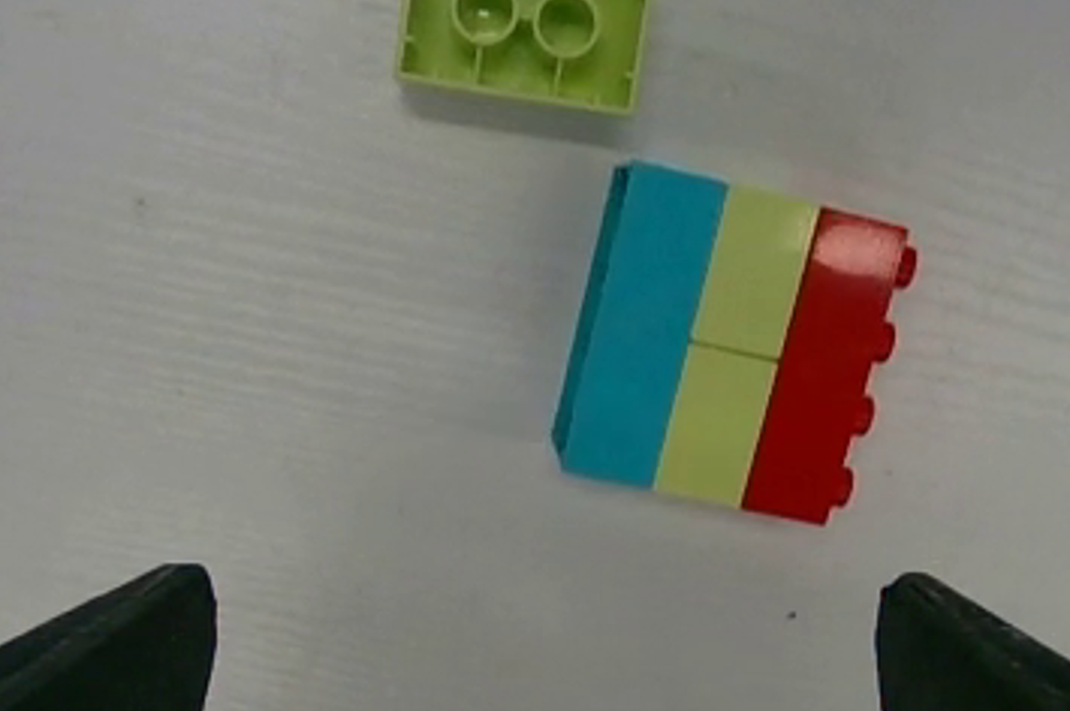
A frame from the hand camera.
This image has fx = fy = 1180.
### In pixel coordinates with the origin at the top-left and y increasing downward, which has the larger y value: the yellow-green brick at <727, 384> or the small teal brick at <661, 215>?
the yellow-green brick

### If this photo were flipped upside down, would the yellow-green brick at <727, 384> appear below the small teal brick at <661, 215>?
no

